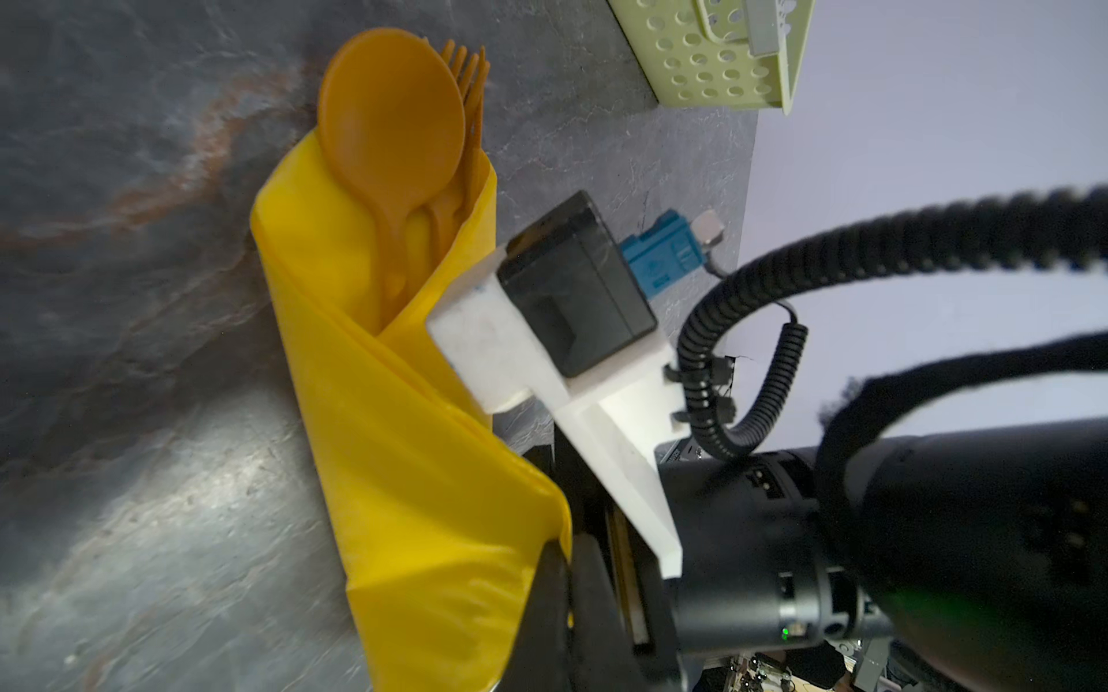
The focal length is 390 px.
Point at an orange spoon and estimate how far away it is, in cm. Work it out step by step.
Pixel: (390, 99)
Edge pixels: (347, 187), (462, 144)
Size in the image = √((462 − 347)² + (187 − 144)²) = 123 px
Physical size ≈ 3.8 cm
Depth = focal length × physical size ÷ size in the image = 390 × 3.8 ÷ 123 = 12.0 cm
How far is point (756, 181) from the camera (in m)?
0.595
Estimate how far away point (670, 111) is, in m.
0.293
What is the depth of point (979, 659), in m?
0.074
